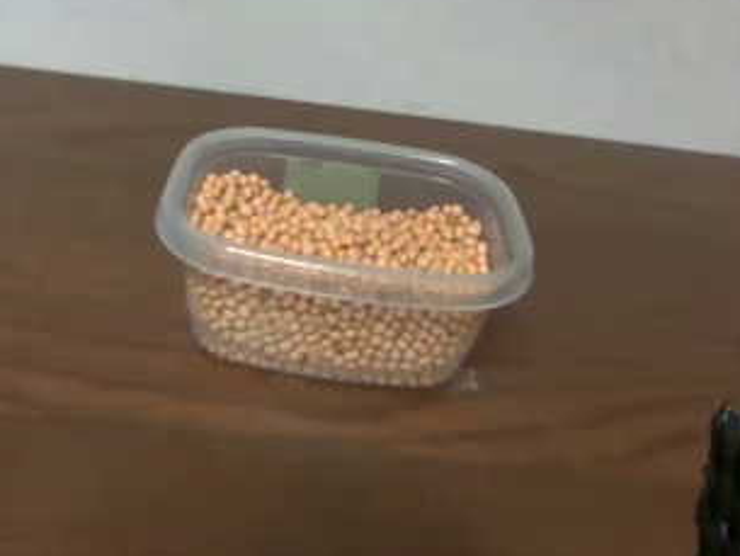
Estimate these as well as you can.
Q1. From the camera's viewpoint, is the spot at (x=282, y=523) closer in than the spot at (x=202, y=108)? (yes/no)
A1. Yes.

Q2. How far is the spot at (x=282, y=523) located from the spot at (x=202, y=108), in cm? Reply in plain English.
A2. The distance separating the spot at (x=282, y=523) and the spot at (x=202, y=108) is roughly 36.1 centimeters.

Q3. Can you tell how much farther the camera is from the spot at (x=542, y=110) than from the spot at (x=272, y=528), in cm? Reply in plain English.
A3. Relative to the camera, the spot at (x=542, y=110) is deeper than the spot at (x=272, y=528) by 33.9 centimeters.

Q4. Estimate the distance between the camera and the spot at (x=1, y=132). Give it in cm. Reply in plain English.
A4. From the lens, the spot at (x=1, y=132) is about 48.9 centimeters away.

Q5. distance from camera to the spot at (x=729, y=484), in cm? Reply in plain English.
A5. The distance between the lens and the spot at (x=729, y=484) is 9.9 centimeters.

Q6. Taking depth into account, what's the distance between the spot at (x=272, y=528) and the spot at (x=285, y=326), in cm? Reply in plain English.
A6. The segment joining the spot at (x=272, y=528) and the spot at (x=285, y=326) has a length of 8.1 centimeters.

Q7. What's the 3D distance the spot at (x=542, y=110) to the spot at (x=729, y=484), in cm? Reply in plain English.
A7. A straight line from the spot at (x=542, y=110) to the spot at (x=729, y=484) would be 55.8 centimeters long.

